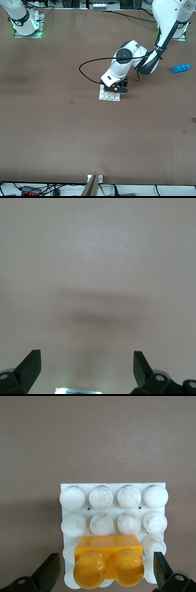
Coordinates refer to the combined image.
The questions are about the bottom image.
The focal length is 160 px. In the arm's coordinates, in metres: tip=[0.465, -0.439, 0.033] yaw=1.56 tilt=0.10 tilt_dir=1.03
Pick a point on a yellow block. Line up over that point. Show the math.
Yellow block: at (108, 559)
Spot straight below the gripper: (107, 555)
Error right in the image ≈ 0.001 m
Error up in the image ≈ 0.004 m
Image right, in the arm's axes = (cos(yaw), sin(yaw)) = (cos(1.56), sin(1.56)) = (0.011, 1.000)
Image up, in the arm's axes = (-sin(yaw), cos(yaw)) = (-1.000, 0.011)
Move = error right * image right + error up * image up = 0.001 * (0.011, 1.000) + 0.004 * (-1.000, 0.011) = (-0.004, 0.001) m
Target = tip + move = (0.465, -0.439) + (-0.004, 0.001) = (0.461, -0.438) m
Distance to move = sqrt((-0.004)^2 + 0.001^2) = 0.004 m
Lined up already (within 0.02 m)? 0.004 < 0.02, so yes
